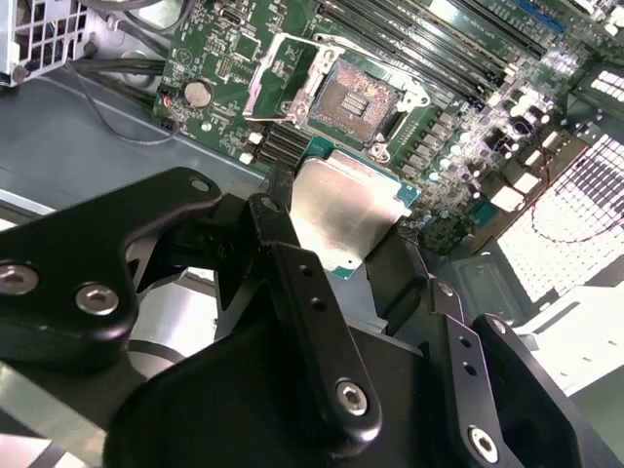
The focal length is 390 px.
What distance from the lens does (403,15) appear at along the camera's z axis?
268 mm

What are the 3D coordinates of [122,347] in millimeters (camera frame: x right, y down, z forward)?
(-31, 19, 62)

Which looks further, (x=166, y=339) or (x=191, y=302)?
(x=191, y=302)

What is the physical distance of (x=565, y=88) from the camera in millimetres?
295

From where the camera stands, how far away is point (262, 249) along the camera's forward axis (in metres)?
0.094

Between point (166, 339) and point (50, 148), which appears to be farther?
point (166, 339)

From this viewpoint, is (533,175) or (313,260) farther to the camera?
(533,175)

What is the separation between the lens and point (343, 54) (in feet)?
0.931

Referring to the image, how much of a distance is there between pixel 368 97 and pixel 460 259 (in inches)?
6.26

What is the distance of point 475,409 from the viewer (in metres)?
0.074

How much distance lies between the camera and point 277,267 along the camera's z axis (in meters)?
0.085

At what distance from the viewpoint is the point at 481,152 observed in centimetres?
32.8

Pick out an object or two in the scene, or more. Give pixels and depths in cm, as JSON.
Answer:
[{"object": "cpu cover", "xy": [280, 80], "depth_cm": 29.9}]

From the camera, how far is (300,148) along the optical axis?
32.9cm

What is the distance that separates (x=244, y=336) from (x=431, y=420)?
0.133 ft

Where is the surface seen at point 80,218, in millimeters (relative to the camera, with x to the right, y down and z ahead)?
(-45, -3, 75)

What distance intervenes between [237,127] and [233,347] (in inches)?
10.93

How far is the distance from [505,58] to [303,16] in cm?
15.1
